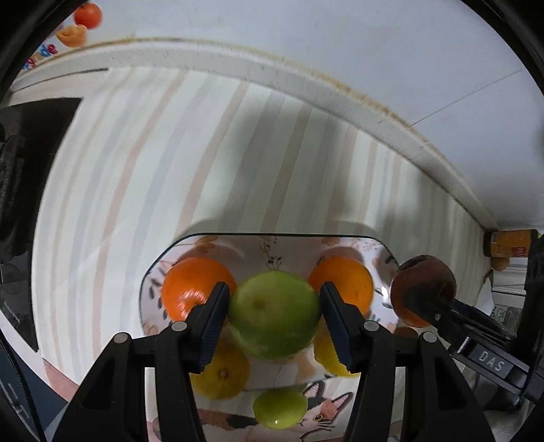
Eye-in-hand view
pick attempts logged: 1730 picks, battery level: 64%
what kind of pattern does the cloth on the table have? light stripes in beige and grey tones
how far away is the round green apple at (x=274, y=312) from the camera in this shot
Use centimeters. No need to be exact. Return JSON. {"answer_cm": 9}
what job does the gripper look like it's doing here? it seems to be picking up or placing fruit at a patterned tray.
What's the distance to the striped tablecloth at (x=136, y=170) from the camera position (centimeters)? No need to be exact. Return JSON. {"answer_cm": 17}
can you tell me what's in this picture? a black gripper holds a round green fruit over a patterned tray of colorful fruit on a table, with another gripper holding a dark reddish fruit on the right.
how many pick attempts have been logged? 1730 picks have been logged.
